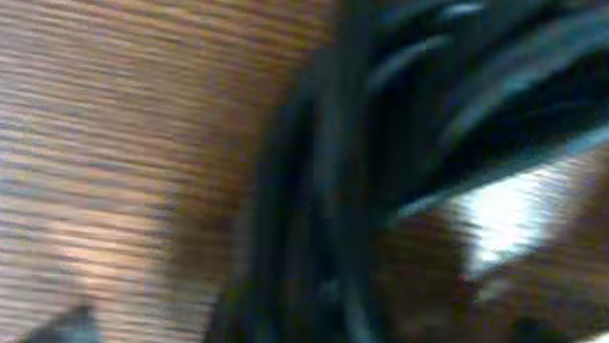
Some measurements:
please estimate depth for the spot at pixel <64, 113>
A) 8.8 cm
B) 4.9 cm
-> A
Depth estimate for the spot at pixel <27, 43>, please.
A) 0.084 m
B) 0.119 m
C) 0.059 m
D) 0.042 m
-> A
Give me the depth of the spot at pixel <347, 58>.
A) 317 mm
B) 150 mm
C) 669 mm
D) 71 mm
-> D
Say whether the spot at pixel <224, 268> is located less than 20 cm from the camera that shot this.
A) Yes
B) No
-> A
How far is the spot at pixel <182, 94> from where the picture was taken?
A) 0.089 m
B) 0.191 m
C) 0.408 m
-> A
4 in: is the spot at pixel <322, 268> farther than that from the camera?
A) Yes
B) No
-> B
